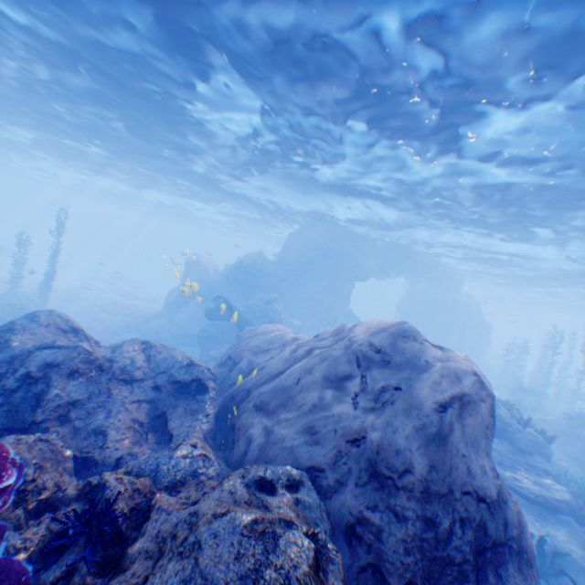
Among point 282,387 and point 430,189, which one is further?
point 430,189

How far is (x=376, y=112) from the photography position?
34.6 feet

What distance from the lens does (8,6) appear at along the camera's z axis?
32.3ft

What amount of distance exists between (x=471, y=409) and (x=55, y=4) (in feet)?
50.7

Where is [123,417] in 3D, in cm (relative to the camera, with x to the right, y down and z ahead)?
(-315, 233, 547)

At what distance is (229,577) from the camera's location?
2.17m

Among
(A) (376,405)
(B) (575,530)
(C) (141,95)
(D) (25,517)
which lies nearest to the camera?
(D) (25,517)

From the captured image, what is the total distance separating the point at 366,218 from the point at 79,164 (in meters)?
28.8

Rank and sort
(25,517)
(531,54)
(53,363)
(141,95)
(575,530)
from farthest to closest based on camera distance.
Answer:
1. (141,95)
2. (575,530)
3. (531,54)
4. (53,363)
5. (25,517)

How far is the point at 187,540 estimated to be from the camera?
2.48 m

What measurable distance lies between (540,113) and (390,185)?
25.4 ft

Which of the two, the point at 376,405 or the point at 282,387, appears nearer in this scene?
the point at 376,405

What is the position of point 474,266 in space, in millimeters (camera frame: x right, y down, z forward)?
(19103, -2729, 30641)

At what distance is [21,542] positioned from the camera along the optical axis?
8.02 ft

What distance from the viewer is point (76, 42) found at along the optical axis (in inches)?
425

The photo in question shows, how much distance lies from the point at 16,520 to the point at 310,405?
3.60 metres

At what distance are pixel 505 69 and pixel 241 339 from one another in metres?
10.8

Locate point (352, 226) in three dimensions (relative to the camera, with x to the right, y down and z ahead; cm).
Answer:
(550, -609, 2686)

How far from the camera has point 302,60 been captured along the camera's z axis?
900 centimetres

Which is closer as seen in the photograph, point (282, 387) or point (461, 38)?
point (282, 387)

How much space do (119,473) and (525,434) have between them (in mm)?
14585

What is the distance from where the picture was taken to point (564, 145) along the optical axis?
32.2ft

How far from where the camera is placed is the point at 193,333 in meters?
24.5
